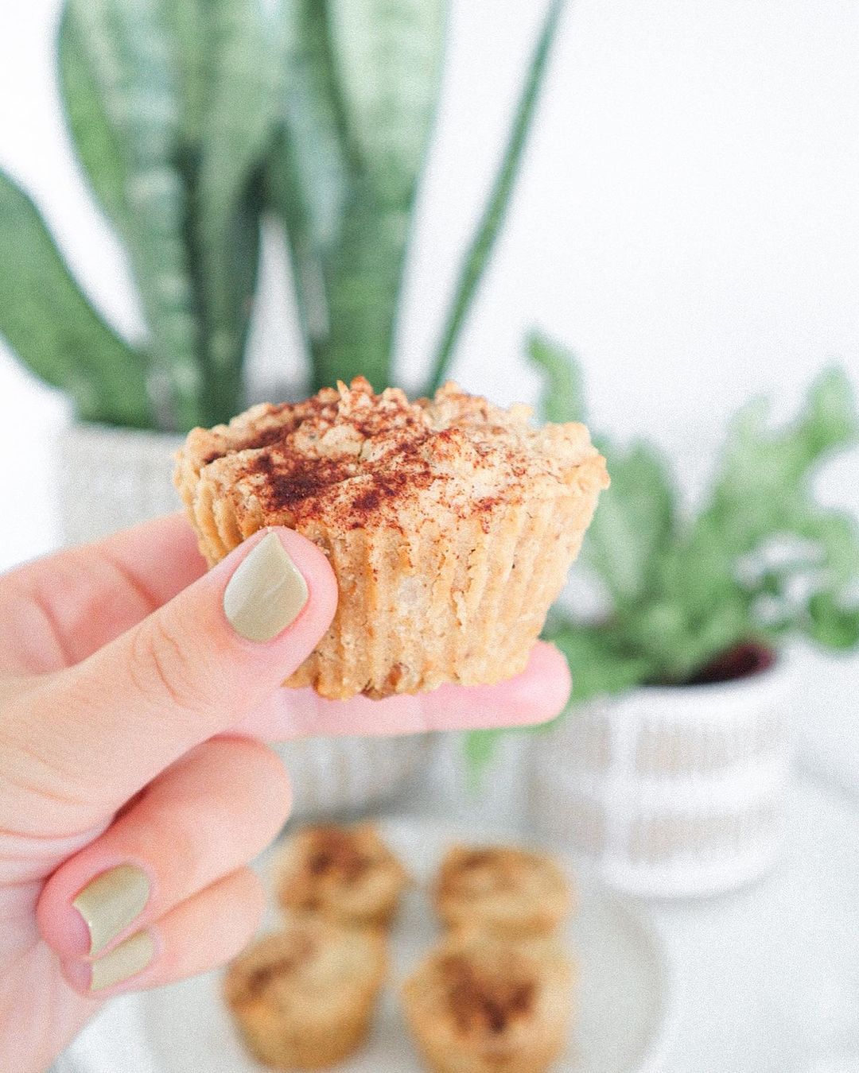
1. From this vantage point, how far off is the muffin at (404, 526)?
The camera is 0.234 metres from the muffin at (404, 526).
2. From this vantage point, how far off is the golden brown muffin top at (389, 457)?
The camera is 0.241 metres from the golden brown muffin top at (389, 457).
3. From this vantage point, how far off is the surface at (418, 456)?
The camera is 0.242 metres from the surface at (418, 456).
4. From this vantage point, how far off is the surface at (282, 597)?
The camera is 0.223 metres from the surface at (282, 597).
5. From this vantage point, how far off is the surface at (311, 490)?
The camera is 0.237 metres from the surface at (311, 490).
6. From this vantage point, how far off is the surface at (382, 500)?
The camera is 0.234 metres from the surface at (382, 500).
